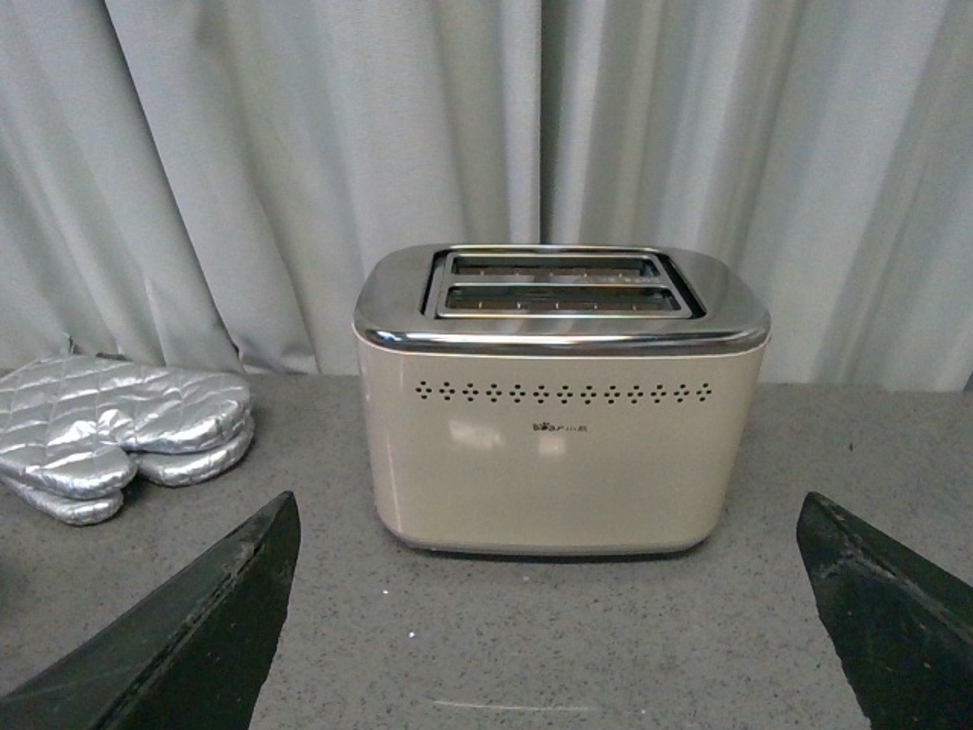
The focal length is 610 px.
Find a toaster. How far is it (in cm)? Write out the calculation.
Location: (558, 391)
Endpoints: (364, 399), (750, 399)
Apparent size = 750 - 364 = 386 px
Physical size ~ 23.0 cm
Depth = focal length * physical size / apparent size = 610 * 23.0 / 386 = 36.3 cm
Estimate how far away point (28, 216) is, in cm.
56.9
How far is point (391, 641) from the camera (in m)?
0.373
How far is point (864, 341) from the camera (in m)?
0.645
